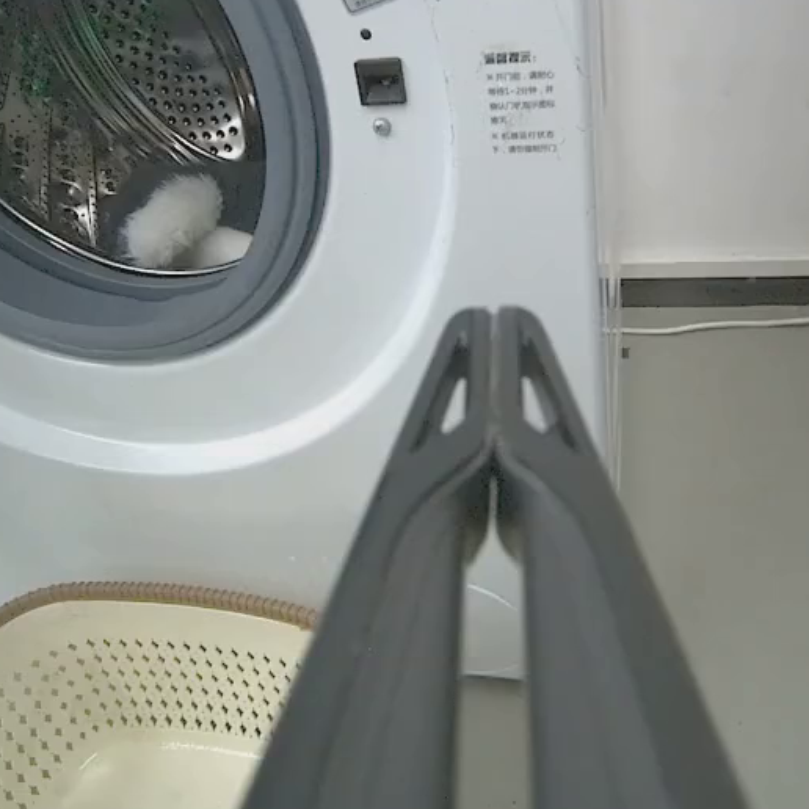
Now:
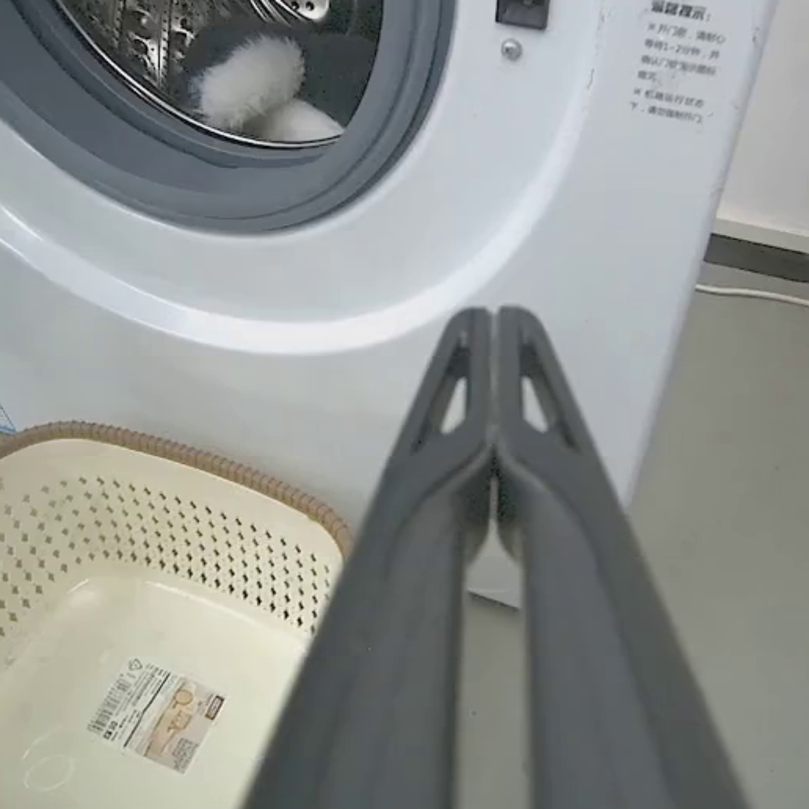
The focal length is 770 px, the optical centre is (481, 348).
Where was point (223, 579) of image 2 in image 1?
[233, 721]
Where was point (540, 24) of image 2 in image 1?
[400, 99]
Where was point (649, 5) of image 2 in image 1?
[483, 59]
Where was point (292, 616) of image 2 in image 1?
hidden
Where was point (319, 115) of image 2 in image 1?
[243, 236]
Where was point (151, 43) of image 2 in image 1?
[80, 209]
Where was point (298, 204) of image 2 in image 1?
[228, 315]
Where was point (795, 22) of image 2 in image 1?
[669, 74]
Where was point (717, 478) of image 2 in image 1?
[706, 508]
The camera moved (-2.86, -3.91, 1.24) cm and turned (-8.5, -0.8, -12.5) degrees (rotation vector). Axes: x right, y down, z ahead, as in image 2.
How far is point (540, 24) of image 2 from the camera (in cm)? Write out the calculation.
Match in image 1: (400, 99)
Lens distortion: small
Without the rotation = (400, 99) rotated by (8.5, 0.8, 12.5) degrees = (478, -45)
Shift in y = -45 - 24 = -69 px
Pixels from centre = -45 - 348 = -393 px
Depth = (focal length × move down - pixels from centre × move ahead) / shift = (770 × (-3.91) - (-393) × 1.24) / (-69) = (-3010.7 - (-487.32)) / (-69) = -2523.38 / (-69) = 36.6 cm
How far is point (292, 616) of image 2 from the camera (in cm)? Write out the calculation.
Match in image 1: hidden, so can't triangulate
Depth ≈ 62.0 cm
